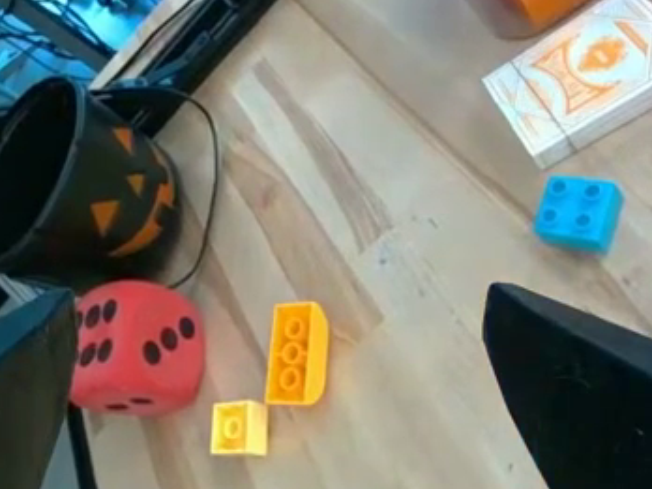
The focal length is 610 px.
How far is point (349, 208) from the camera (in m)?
0.43
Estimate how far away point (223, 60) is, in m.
0.60
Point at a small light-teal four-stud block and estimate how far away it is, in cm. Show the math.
Position in the image: (583, 201)
Edge pixels: (569, 249), (587, 178)
Apparent span = √((587 - 569)² + (249 - 178)²) = 73 px
Physical span ≈ 3.7 cm
Depth = focal length · physical span / apparent span = 610 · 3.7 / 73 = 30.9 cm
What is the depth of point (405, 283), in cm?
37.7
